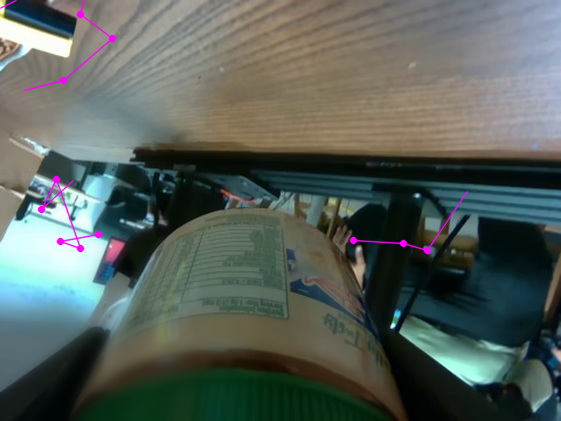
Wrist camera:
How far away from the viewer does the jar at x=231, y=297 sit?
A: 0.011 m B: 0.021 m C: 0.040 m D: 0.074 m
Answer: D: 0.074 m
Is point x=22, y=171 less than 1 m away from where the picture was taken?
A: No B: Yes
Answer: B: Yes
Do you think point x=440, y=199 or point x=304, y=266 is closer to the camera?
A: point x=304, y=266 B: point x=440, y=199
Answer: A: point x=304, y=266
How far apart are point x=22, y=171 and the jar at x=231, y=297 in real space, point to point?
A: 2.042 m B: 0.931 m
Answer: B: 0.931 m
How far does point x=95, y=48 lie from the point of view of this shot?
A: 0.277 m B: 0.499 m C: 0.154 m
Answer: A: 0.277 m
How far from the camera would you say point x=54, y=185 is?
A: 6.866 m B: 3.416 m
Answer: B: 3.416 m
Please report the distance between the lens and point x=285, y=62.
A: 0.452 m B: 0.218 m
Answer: B: 0.218 m
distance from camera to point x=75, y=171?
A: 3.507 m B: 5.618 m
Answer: A: 3.507 m
